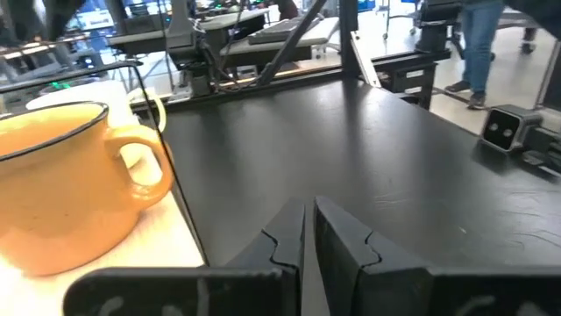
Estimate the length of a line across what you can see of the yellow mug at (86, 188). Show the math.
Real size ~ 12.8 cm
Opposite edges: (86, 102), (86, 262)
Size in pixels = 262 - 102 = 160 px
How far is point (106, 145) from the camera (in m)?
0.206
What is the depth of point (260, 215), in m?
0.296
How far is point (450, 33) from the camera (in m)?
0.702
